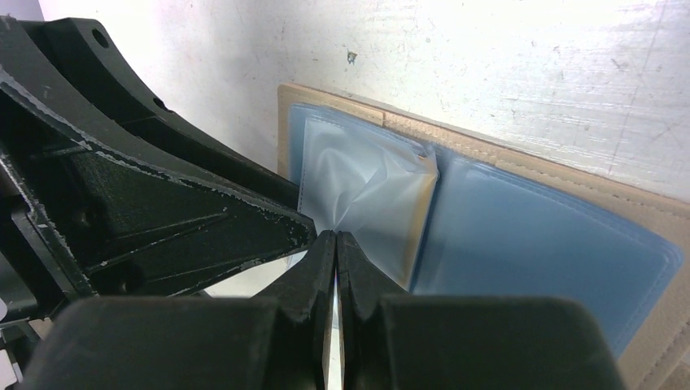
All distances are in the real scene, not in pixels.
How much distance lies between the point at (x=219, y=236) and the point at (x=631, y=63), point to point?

Around 13.3 cm.

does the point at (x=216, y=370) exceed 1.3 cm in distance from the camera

Yep.

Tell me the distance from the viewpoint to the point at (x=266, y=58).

About 17.2 cm from the camera.

